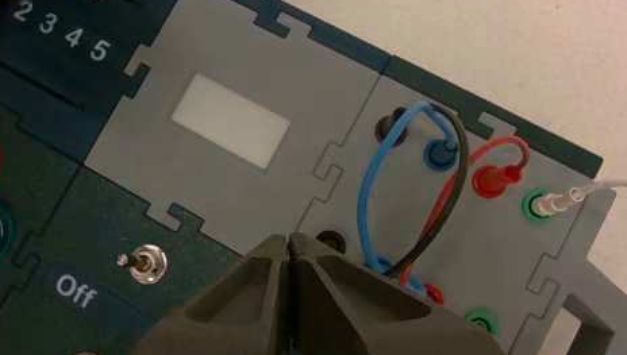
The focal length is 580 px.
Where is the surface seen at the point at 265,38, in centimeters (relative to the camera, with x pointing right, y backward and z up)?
(-2.2, -25.6, 6.3)

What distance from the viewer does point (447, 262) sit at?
245 millimetres

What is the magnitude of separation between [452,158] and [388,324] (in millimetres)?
167

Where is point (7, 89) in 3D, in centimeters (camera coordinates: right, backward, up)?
(-14.2, -25.2, 4.1)

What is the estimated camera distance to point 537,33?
34.5 cm

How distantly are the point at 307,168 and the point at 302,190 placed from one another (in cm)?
1.0

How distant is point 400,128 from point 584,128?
157mm

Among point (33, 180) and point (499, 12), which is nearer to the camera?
point (33, 180)

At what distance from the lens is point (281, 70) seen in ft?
0.835

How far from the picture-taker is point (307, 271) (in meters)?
0.115

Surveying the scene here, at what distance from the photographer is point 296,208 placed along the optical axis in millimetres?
247

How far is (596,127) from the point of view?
1.110 feet

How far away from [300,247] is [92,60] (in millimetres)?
171

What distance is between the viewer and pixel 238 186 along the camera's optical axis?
249 mm

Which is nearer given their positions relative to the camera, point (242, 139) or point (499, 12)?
point (242, 139)

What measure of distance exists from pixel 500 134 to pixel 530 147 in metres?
0.013

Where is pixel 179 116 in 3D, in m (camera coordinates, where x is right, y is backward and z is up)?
(-0.060, -0.252, 0.027)

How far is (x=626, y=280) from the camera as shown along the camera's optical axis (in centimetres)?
32.9

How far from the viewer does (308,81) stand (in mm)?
254

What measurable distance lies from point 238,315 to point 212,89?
0.578 feet
